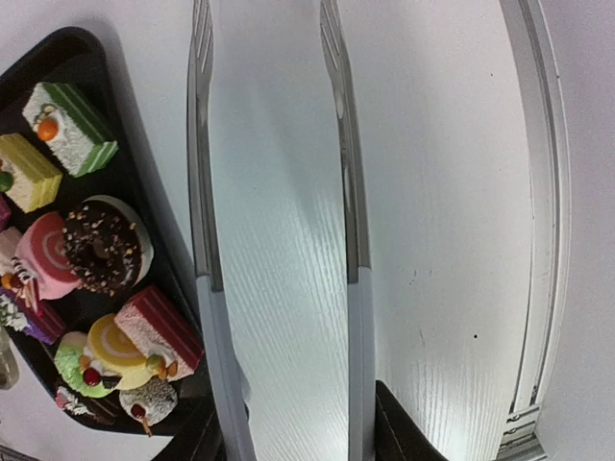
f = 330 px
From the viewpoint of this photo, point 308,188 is 0.196 metres away.
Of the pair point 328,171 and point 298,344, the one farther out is point 298,344.
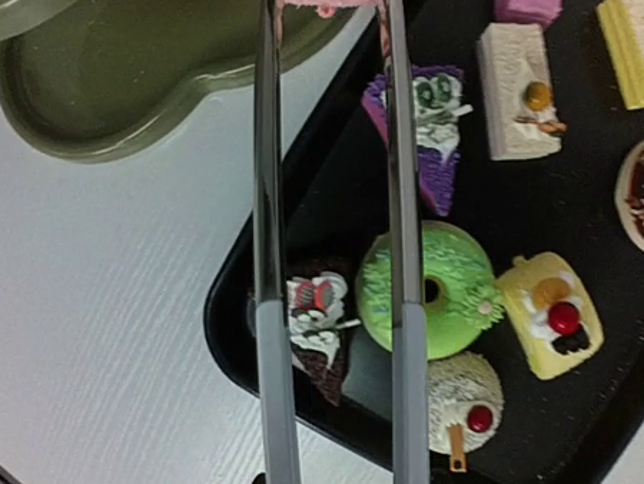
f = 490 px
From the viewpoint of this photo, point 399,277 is 0.083 metres away.
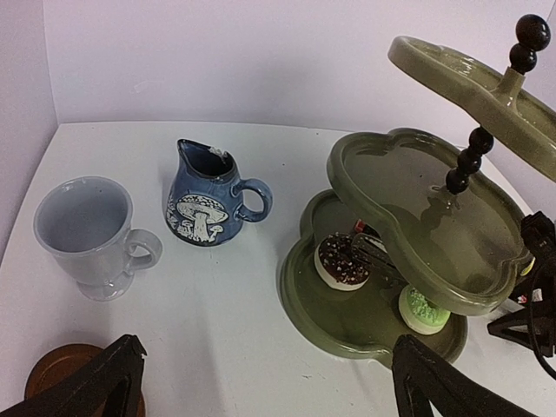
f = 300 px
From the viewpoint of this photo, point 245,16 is 0.404 metres away.
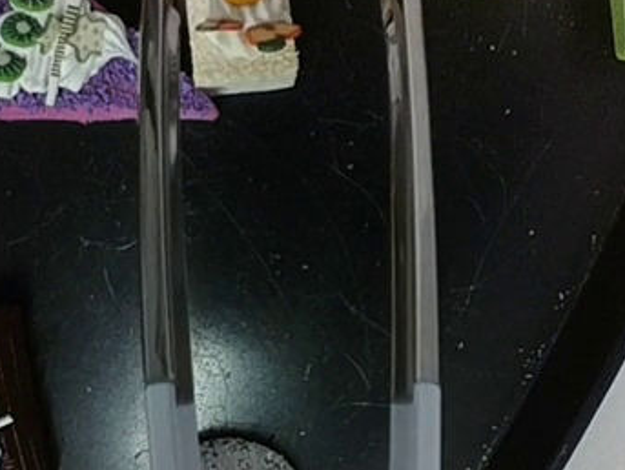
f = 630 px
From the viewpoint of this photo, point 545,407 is 0.201 metres away.
